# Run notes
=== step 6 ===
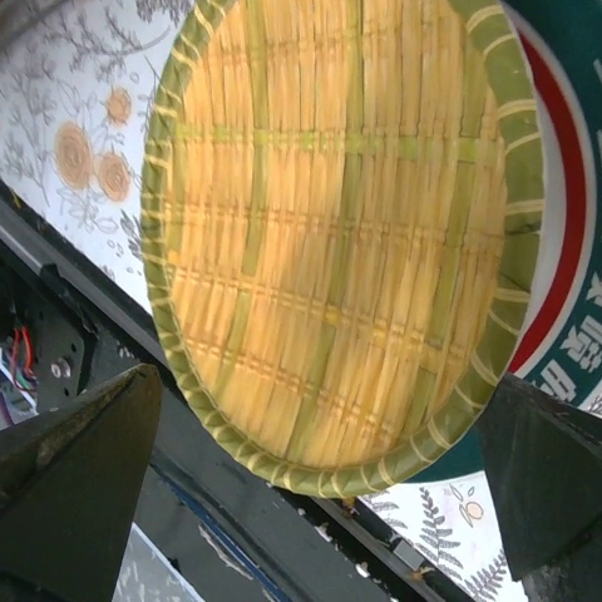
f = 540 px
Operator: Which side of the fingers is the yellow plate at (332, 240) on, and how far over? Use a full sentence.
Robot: Measured left/right from the fingertips, the yellow plate at (332, 240) sits 0.6 centimeters to the right.
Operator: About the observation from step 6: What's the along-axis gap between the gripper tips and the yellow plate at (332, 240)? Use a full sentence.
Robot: Projected onto the approach axis, the distance from the fingertips to the yellow plate at (332, 240) comes to 5.2 centimeters.
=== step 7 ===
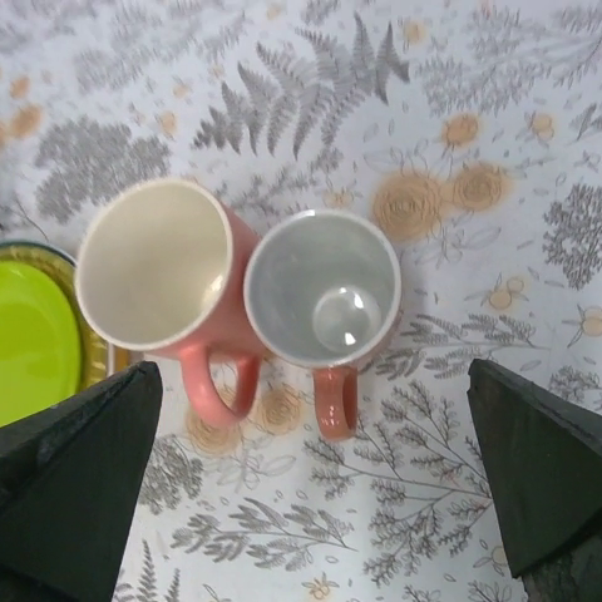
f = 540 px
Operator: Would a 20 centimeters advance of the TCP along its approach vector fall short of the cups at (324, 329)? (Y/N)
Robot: N
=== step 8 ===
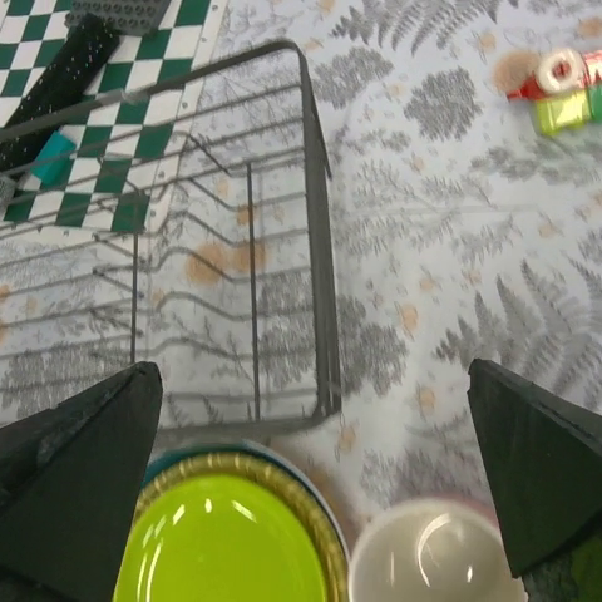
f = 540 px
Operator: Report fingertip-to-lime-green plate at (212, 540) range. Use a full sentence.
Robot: Measured at the fingertips, my distance to the lime-green plate at (212, 540) is 25.2 centimeters.
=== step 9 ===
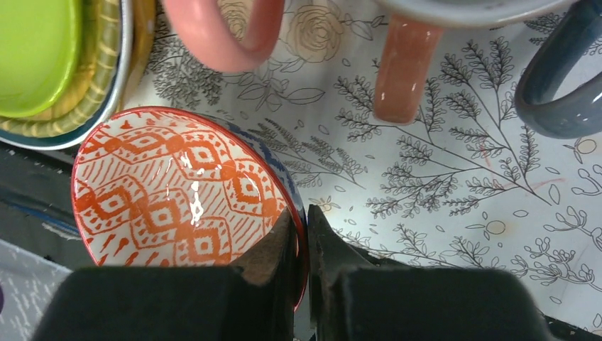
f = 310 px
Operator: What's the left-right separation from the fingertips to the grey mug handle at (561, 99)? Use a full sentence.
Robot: The TCP must translate sideways to align with the grey mug handle at (561, 99), by 6.5 centimeters to the right.
